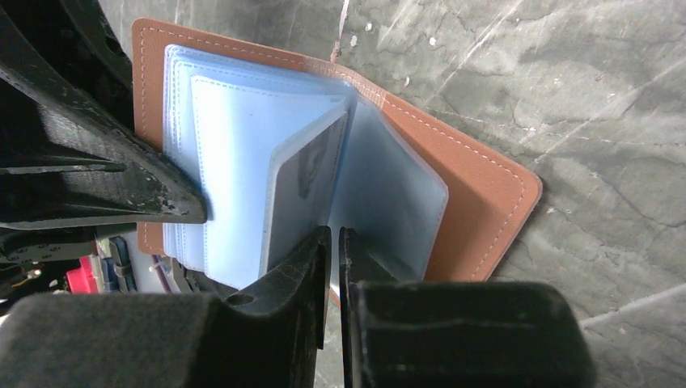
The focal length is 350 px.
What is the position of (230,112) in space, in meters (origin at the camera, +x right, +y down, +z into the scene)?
(-0.043, -0.029, 0.127)

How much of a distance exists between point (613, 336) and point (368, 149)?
0.09m

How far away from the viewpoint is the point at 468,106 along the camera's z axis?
10.5cm

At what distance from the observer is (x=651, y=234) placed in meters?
0.08

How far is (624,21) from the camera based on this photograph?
75mm

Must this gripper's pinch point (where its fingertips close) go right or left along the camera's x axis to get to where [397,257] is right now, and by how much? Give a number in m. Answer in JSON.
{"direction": "right", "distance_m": 0.023}

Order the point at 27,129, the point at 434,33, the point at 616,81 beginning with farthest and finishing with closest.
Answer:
the point at 27,129 > the point at 434,33 > the point at 616,81

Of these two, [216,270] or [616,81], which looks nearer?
[616,81]

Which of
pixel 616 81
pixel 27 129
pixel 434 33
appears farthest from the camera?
pixel 27 129

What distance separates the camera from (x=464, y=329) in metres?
0.03

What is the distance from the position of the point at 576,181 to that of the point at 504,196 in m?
0.02

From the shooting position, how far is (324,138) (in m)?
0.12

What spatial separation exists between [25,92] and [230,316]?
5.01 inches

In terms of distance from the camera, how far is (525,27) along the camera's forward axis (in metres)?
0.09

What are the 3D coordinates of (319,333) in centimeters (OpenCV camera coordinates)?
(-1.1, 5.3, 13.0)

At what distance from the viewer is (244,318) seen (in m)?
0.04

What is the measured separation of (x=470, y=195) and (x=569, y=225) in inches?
1.07

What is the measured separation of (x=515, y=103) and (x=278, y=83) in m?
0.08

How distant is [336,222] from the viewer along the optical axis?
0.496 ft

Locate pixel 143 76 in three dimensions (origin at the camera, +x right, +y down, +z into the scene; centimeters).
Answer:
(-7.7, -4.3, 13.0)

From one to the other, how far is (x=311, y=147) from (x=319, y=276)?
45mm

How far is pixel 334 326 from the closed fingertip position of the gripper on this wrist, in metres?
0.06

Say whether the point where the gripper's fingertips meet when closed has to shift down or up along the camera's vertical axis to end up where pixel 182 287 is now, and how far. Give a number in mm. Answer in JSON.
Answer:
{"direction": "down", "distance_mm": 86}

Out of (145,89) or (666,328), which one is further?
(145,89)

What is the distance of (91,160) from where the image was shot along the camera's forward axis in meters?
0.13

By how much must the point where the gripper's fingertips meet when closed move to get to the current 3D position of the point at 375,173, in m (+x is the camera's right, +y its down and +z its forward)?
(0.015, -0.026, -0.021)

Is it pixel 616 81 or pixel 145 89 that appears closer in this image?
pixel 616 81
